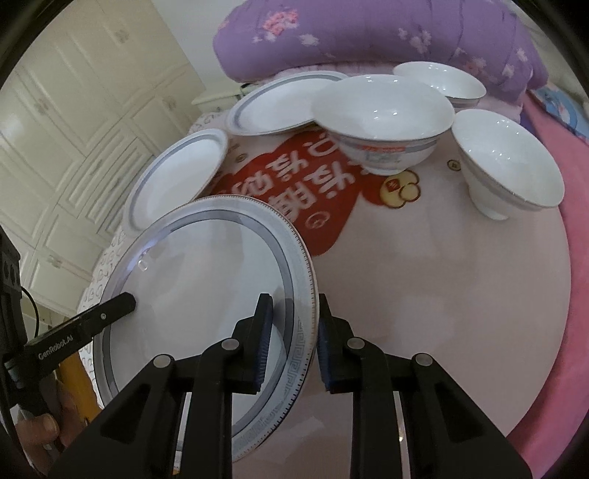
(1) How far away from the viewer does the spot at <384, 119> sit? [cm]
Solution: Approximately 19.2cm.
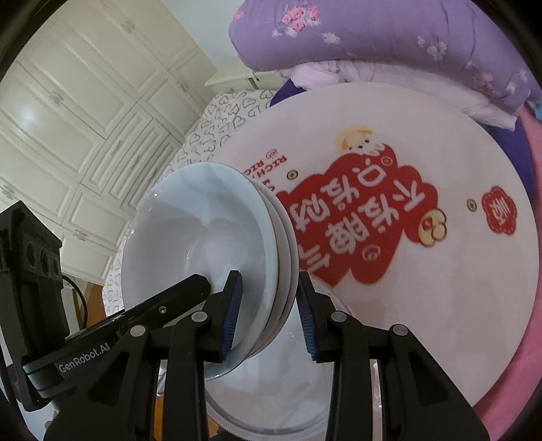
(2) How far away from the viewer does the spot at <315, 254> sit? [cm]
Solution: Approximately 23.2cm.
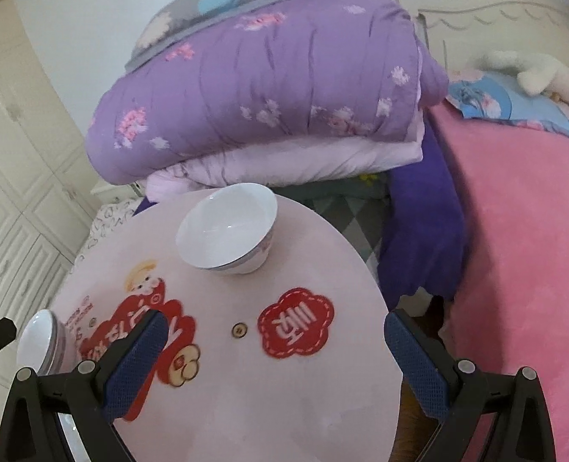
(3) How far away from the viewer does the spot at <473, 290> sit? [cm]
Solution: Approximately 40.8cm.
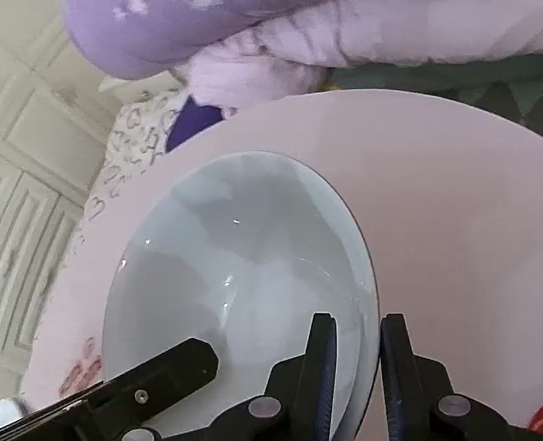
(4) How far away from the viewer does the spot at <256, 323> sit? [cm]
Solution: Approximately 15.8cm.
